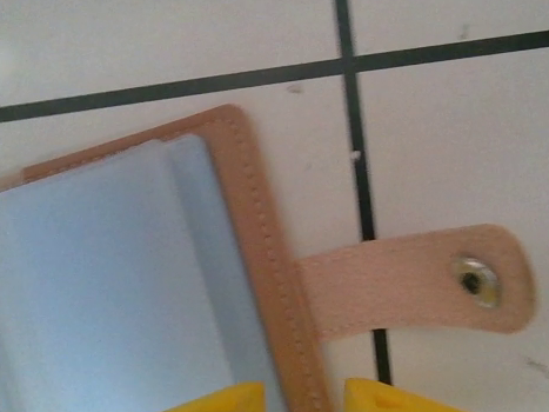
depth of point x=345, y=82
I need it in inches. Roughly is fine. Approximately 5 inches.
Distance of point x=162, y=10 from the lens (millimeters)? 120 millimeters from the camera.
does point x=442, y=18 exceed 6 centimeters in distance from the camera Yes.
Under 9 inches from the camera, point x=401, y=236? Yes.
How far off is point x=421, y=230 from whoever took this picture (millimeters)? Point x=421, y=230 sits about 113 millimeters away.
